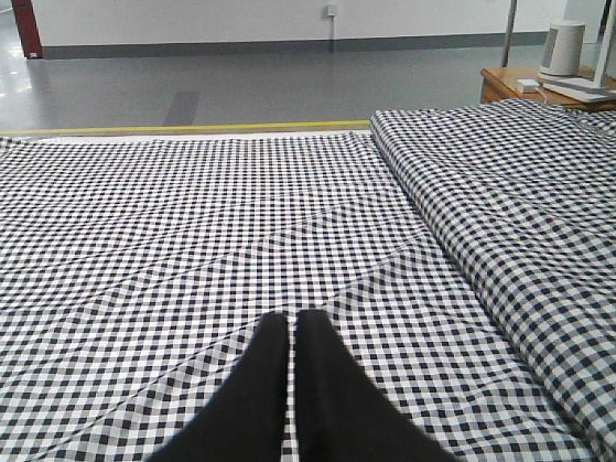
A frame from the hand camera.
> The bed seen at (174, 214) nearer to the lens than the point at (54, 458)?
a) No
b) Yes
a)
> Next, the distance between the point at (276, 314) and the bed seen at (174, 214).
a) 150.0cm
b) 102.6cm
c) 219.4cm
d) 320.9cm
b)
> Need depth of the point at (276, 314) from the camera.
a) 23.5cm
b) 3.1cm
c) 6.1cm
d) 11.9cm
d)
> At what distance from the camera does the point at (571, 429) appear?
a) 44.7cm
b) 63.5cm
b)
> Which is farther from the spot the photo was taken from, the point at (517, 372) or the point at (563, 35)?
a) the point at (563, 35)
b) the point at (517, 372)
a)
